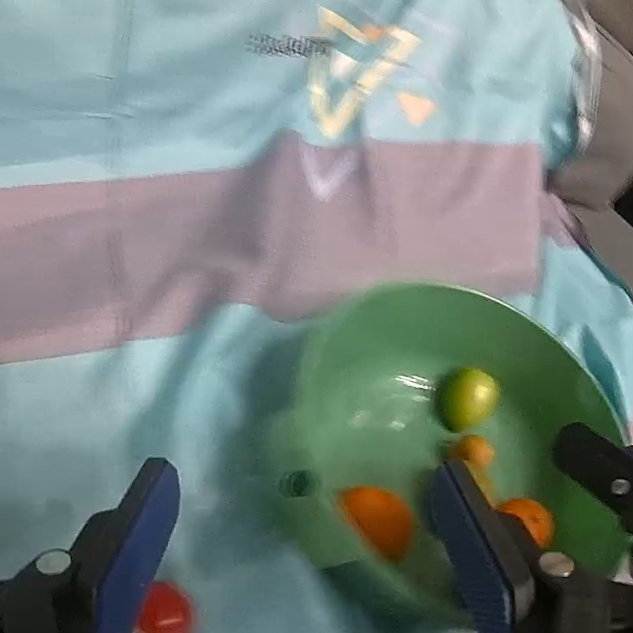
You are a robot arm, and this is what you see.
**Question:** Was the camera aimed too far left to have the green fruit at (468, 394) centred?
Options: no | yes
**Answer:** yes

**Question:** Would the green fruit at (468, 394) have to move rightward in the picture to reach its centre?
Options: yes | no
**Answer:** no

